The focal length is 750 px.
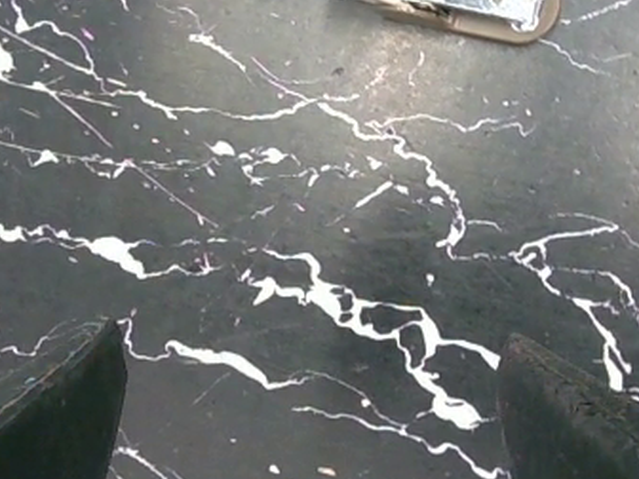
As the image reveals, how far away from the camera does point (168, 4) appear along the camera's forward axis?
312 mm

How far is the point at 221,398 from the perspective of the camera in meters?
0.332

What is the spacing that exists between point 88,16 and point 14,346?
0.156 m

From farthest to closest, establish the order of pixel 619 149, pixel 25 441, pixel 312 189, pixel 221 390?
1. pixel 221 390
2. pixel 312 189
3. pixel 619 149
4. pixel 25 441

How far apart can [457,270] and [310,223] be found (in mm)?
63

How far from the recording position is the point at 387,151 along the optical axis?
30.2 centimetres

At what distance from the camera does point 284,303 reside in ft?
1.049

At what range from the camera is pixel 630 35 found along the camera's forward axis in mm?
278

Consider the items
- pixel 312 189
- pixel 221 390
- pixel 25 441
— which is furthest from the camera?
pixel 221 390

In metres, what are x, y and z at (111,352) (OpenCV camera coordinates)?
(-0.040, 0.022, 0.143)

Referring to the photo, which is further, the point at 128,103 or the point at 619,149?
the point at 128,103

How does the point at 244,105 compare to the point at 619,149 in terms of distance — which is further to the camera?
the point at 244,105

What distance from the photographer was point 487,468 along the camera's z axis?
312mm

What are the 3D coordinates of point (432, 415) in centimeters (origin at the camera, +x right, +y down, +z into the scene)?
(4.8, 7.4, 31.3)

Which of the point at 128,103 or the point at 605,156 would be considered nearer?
the point at 605,156

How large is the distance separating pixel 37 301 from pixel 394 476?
7.13 inches

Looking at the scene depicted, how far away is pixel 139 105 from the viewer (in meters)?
0.320

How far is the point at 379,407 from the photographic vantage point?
0.318m

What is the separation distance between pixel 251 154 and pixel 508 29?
0.371 feet

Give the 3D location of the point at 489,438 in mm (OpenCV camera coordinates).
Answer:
(71, 83, 310)

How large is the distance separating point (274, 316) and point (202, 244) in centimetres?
4.4

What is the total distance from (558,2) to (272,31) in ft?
0.363

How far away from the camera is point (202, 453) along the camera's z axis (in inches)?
13.31
